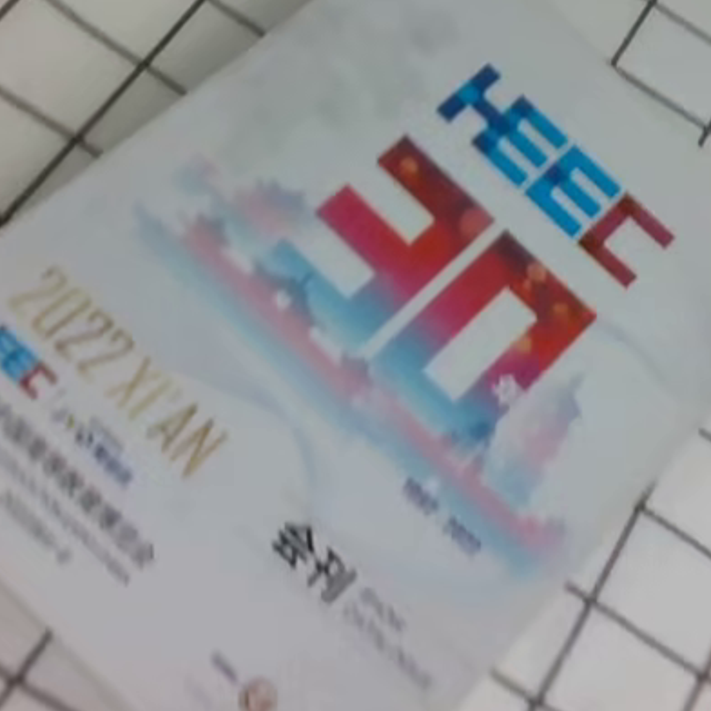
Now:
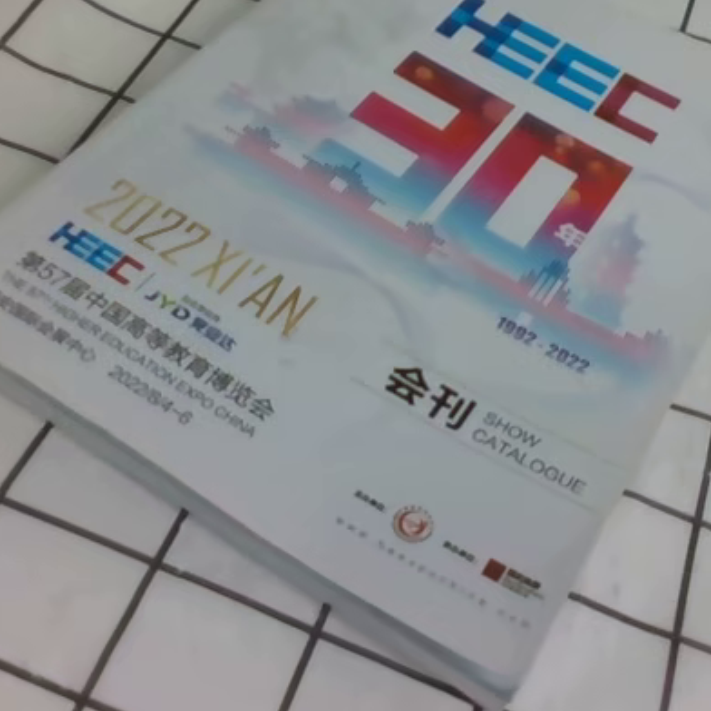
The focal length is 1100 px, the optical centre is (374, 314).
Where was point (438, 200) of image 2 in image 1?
[381, 331]
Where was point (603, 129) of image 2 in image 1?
[580, 263]
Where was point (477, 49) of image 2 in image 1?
[475, 141]
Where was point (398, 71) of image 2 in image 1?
[381, 160]
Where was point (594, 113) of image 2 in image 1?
[577, 240]
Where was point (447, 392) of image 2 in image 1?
[331, 558]
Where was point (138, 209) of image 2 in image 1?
[65, 307]
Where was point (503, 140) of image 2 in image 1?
[471, 263]
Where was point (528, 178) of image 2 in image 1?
[484, 315]
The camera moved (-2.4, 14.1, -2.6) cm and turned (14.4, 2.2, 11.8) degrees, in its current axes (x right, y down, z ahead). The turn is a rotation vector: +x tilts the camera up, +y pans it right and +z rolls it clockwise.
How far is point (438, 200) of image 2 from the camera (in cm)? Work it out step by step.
Same point in image 1: (381, 331)
Lens distortion: small
Without the rotation = (381, 331) rotated by (-14.4, -2.2, -11.8) degrees = (371, 615)
Disparity in y = 615 - 200 = 415 px
Pixels from centre = 615 - 314 = 301 px
Depth = (focal length · move down - pixels from centre · move ahead) / disparity = (1100 · 14.1 - 301 · (-2.6)) / 415 = (15510 - (-782.6)) / 415 = 16292.6 / 415 = 39.3 cm
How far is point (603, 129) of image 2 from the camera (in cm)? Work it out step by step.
Same point in image 1: (580, 263)
Lens distortion: small
Without the rotation = (580, 263) rotated by (-14.4, -2.2, -11.8) degrees = (553, 503)
Disparity in y = 503 - 129 = 374 px
Pixels from centre = 503 - 314 = 189 px
Depth = (focal length · move down - pixels from centre · move ahead) / disparity = (1100 · 14.1 - 189 · (-2.6)) / 374 = (15510 - (-491.4)) / 374 = 16001.4 / 374 = 42.8 cm
